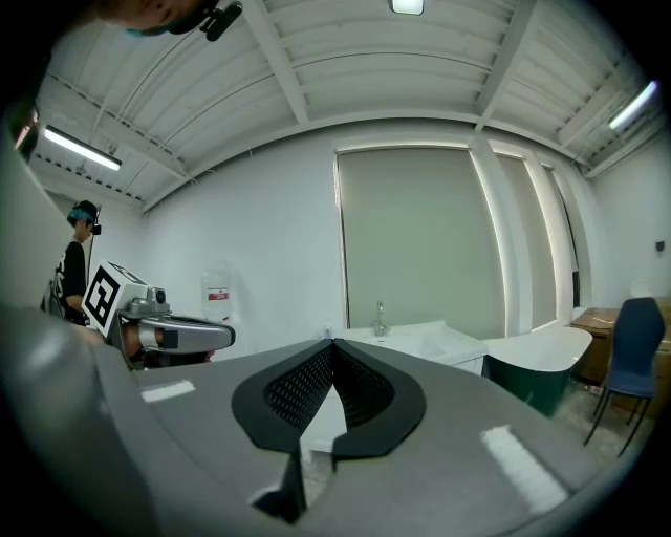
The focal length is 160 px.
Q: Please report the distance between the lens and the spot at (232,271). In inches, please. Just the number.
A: 54.9
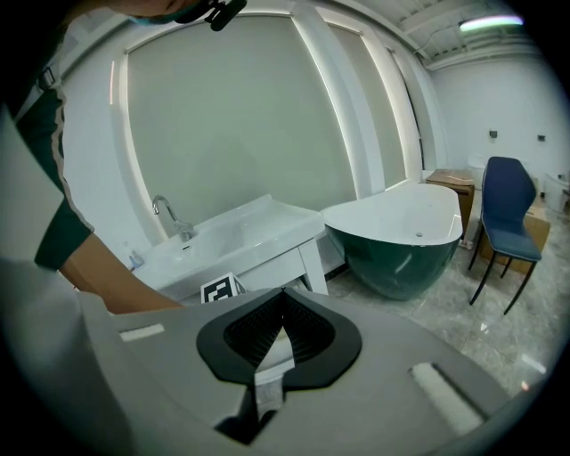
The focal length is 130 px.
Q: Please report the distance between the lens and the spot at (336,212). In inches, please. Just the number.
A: 32.8
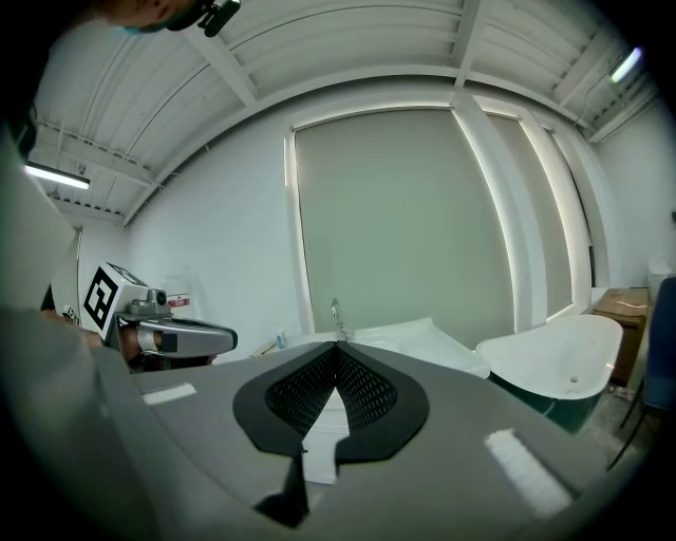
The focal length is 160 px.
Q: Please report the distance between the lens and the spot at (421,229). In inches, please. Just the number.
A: 39.6
